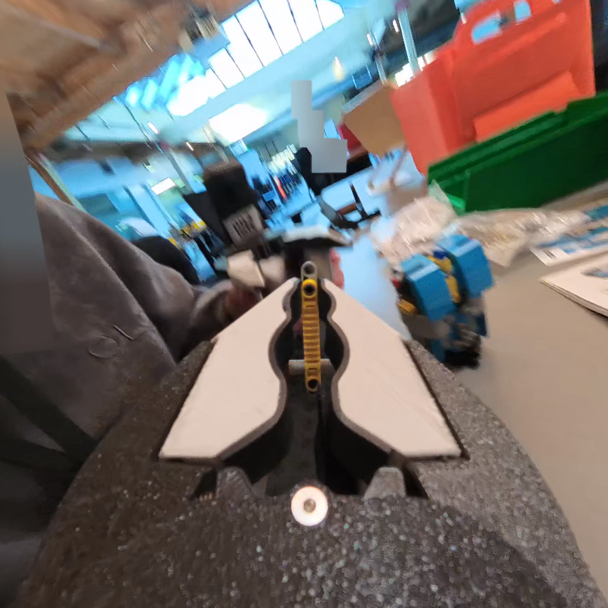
the grey beam seen at (309, 269) depth value (inches): 5.8
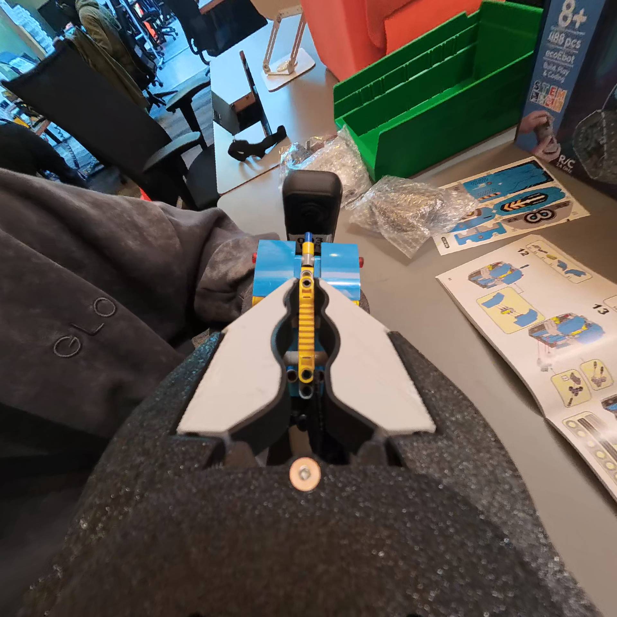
pixel (540, 179) depth value (inches): 14.1
